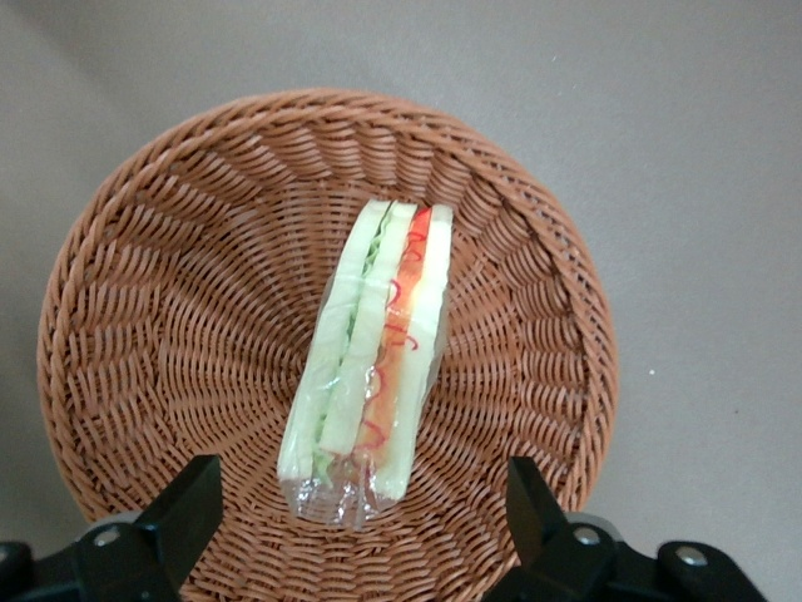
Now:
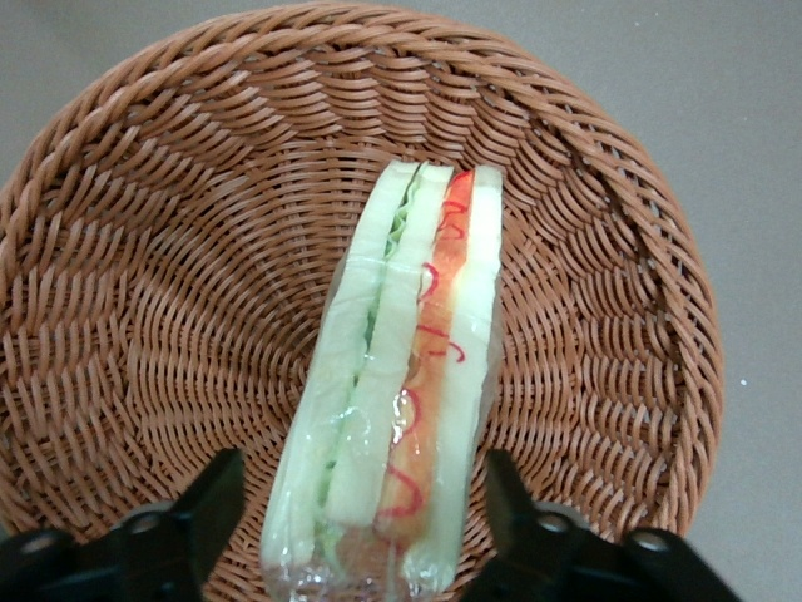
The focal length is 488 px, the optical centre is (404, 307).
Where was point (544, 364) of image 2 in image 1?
[491, 357]
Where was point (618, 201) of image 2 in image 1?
[535, 233]
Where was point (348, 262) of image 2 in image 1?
[336, 279]
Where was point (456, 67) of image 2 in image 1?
[415, 136]
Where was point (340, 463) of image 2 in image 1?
[329, 414]
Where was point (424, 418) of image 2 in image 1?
[387, 386]
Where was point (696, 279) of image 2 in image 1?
[595, 292]
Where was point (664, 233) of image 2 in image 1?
[571, 258]
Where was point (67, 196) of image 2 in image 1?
[121, 227]
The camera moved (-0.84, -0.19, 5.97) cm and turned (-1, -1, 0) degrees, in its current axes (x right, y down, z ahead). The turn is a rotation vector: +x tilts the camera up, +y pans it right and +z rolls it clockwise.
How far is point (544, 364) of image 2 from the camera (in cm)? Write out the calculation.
In image 1: (491, 357)
Lens distortion: small
Corrected for the turn = (491, 357) rotated by (1, 1, 0) degrees = (500, 349)
Parallax in x = 500 - 544 = -44 px
Pixels from centre = 500 - 404 = 96 px
Depth = (focal length · move right - pixels from centre · move ahead) / parallax = (488 · (-0.84) - 96 · 5.97) / (-44) = (-409.92 - 573.12) / (-44) = -983.04 / (-44) = 22.3 cm
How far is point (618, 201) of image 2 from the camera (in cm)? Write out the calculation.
In image 1: (535, 233)
Lens distortion: small
Corrected for the turn = (535, 233) rotated by (1, 1, 0) degrees = (545, 224)
Parallax in x = 545 - 618 = -73 px
Pixels from centre = 545 - 404 = 141 px
Depth = (focal length · move right - pixels from centre · move ahead) / parallax = (488 · (-0.84) - 141 · 5.97) / (-73) = (-409.92 - 841.77) / (-73) = -1251.69 / (-73) = 17.1 cm
